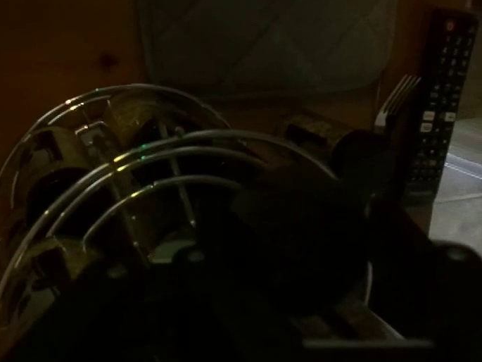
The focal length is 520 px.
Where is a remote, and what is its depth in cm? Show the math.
Position in the image: (427, 130)
Edge pixels: (411, 102), (456, 114)
Size in pixels = √((456 − 411)² + (114 − 102)²) = 47 px
True size ≈ 4.2 cm
Distance from the camera = focal length × true size ÷ size in pixels = 520 × 4.2 ÷ 47 = 46.5 cm
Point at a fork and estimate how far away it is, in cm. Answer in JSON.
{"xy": [408, 82], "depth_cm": 42.7}
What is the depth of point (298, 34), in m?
0.385
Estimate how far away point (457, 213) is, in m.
1.723
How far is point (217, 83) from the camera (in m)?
0.375
